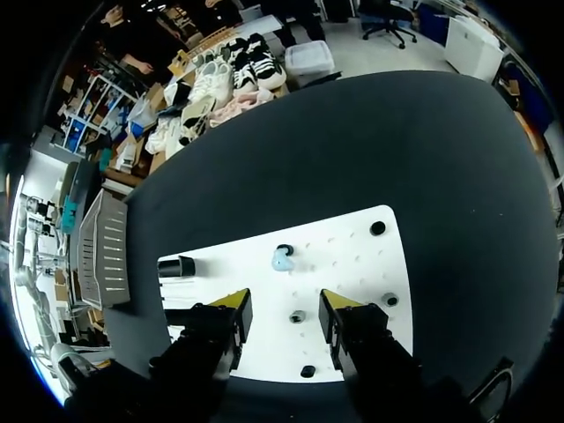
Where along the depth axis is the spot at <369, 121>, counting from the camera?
around 170 mm
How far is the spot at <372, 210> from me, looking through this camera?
around 147 mm
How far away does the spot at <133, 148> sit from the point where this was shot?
around 1152 mm
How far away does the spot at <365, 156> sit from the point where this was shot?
around 165 mm
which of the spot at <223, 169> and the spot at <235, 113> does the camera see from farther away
the spot at <235, 113>
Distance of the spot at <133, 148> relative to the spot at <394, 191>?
around 1881 mm
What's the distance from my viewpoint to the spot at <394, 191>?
around 151 mm
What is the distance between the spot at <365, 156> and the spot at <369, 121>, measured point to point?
around 49 mm
